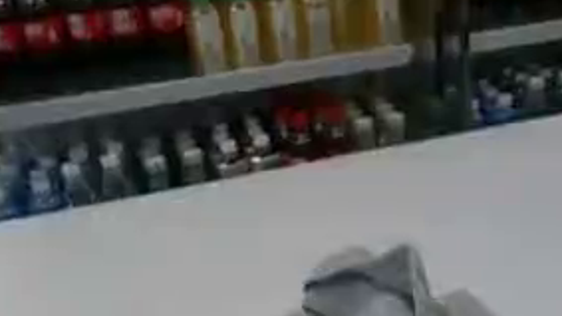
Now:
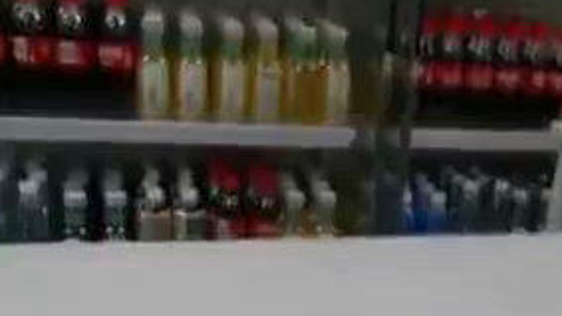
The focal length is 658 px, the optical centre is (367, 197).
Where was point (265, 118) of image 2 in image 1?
[320, 50]
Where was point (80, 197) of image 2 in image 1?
[159, 162]
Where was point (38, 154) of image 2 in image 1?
[109, 127]
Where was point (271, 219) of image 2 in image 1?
[344, 150]
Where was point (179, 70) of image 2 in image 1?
[230, 18]
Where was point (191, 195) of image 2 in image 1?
[263, 141]
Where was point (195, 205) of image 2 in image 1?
[269, 150]
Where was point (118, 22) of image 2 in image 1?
out of view
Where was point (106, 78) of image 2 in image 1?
[161, 40]
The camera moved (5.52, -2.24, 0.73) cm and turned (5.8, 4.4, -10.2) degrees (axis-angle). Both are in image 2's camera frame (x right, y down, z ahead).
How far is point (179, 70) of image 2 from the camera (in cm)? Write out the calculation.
Match in image 1: (230, 18)
Lens distortion: small
With the camera's turn undone = (230, 18) rotated by (-5.8, -4.4, 10.2) degrees = (209, 60)
Disparity in x = 209 - 179 = 30 px
Pixels from centre = 209 - 367 = -158 px
Depth = (focal length · move right - pixels from centre · move ahead) / disparity = (658 · 5.52 - (-158) · 0.73) / 30 = (3632.16 - (-115.34)) / 30 = 3747.5 / 30 = 124.9 cm
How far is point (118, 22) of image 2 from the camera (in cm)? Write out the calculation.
Match in image 1: out of view, so can't triangulate
Estimated depth ≈ 120.4 cm
